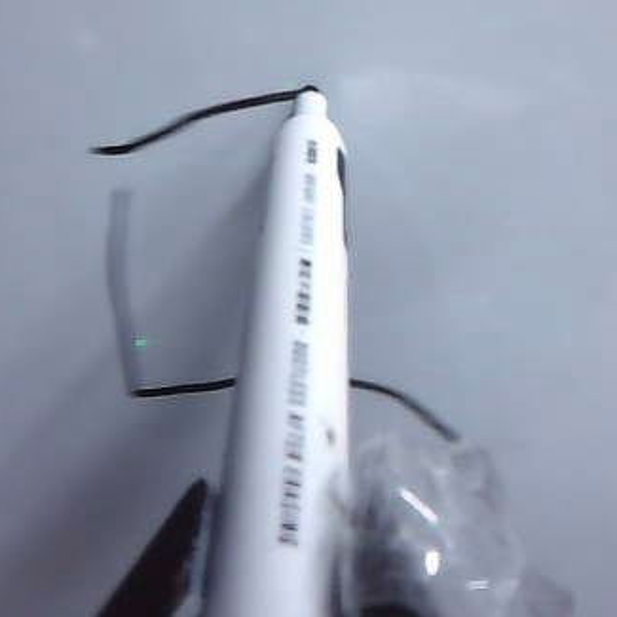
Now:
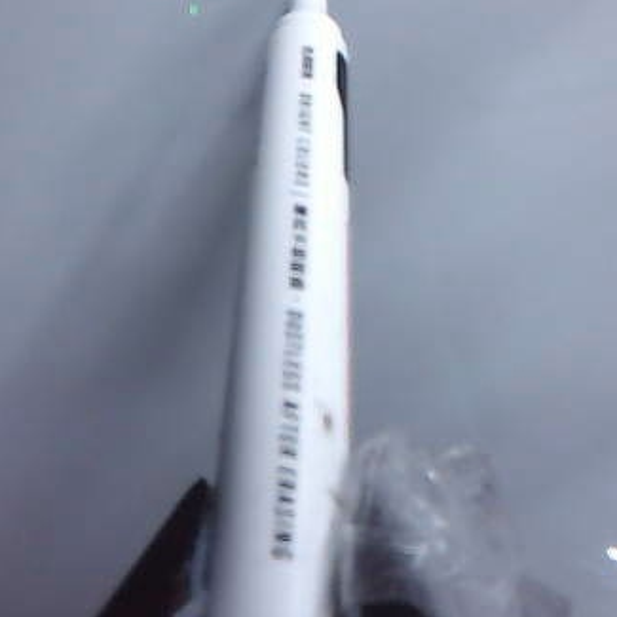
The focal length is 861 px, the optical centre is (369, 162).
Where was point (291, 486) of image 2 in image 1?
moved
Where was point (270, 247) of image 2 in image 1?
moved
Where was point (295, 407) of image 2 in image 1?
moved
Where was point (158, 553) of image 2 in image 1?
on the gripper
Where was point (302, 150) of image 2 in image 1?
moved
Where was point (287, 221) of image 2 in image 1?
moved
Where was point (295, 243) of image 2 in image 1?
moved
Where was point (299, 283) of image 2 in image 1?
moved
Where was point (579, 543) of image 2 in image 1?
out of view
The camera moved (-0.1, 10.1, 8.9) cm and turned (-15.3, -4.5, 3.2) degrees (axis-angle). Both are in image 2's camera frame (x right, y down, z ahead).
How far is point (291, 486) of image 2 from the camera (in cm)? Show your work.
Match in image 1: it moved, so can't triangulate
Depth by eye: about 8.3 cm
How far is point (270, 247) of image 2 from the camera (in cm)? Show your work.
Match in image 1: it moved, so can't triangulate
Depth by eye: about 10.7 cm
